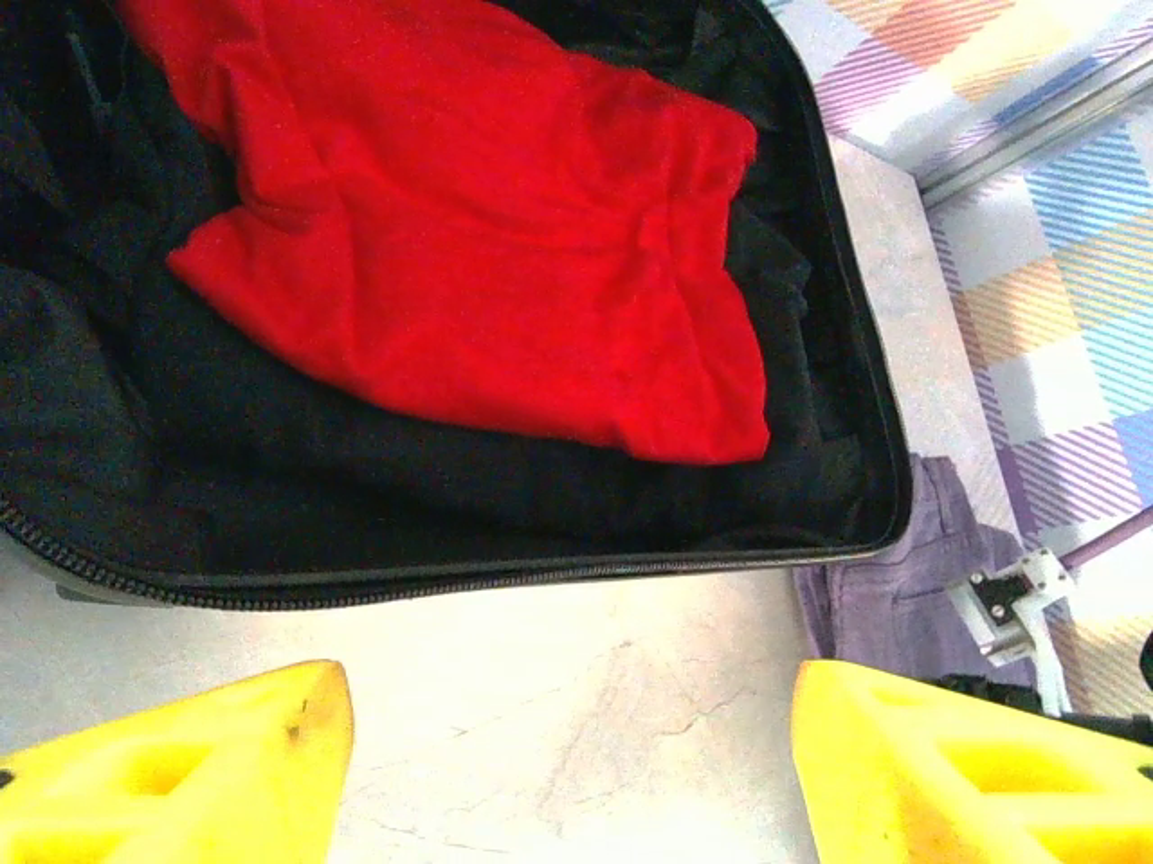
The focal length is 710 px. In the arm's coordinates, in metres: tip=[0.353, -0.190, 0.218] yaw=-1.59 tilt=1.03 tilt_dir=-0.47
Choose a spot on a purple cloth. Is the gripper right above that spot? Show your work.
Purple cloth: at (901, 585)
Where the gripper would land: (226, 735)
Offset right in the picture ≈ 0.393 m
Offset up in the picture ≈ 0.094 m
Picture right, in the arm's axes = (cos(yaw), sin(yaw)) = (cos(-1.59), sin(-1.59)) = (-0.019, -1.000)
Picture up, in the arm's axes = (-sin(yaw), cos(yaw)) = (1.000, -0.019)
Move = offset right × picture right + offset up × picture up = 0.393 × (-0.019, -1.000) + 0.094 × (1.000, -0.019) = (0.087, -0.395) m
New position = tip + move = (0.353, -0.190) + (0.087, -0.395) = (0.440, -0.585) m
Distance to move = √(0.087² + (-0.395)²) = 0.404 m
Lined up (within 0.02 m)? 0.404 ≥ 0.02, so no
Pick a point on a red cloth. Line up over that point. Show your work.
Red cloth: at (469, 234)
Where the gripper would land: (226, 735)
Offset right in the picture ≈ 0.042 m
Offset up in the picture ≈ 0.182 m
Picture right, in the arm's axes = (cos(yaw), sin(yaw)) = (cos(-1.59), sin(-1.59)) = (-0.019, -1.000)
Picture up, in the arm's axes = (-sin(yaw), cos(yaw)) = (1.000, -0.019)
Move = offset right × picture right + offset up × picture up = 0.042 × (-0.019, -1.000) + 0.182 × (1.000, -0.019) = (0.181, -0.045) m
New position = tip + move = (0.353, -0.190) + (0.181, -0.045) = (0.534, -0.235) m
Distance to move = √(0.181² + (-0.045)²) = 0.187 m
Already lined up (within 0.02 m)? 0.187 ≥ 0.02, so no
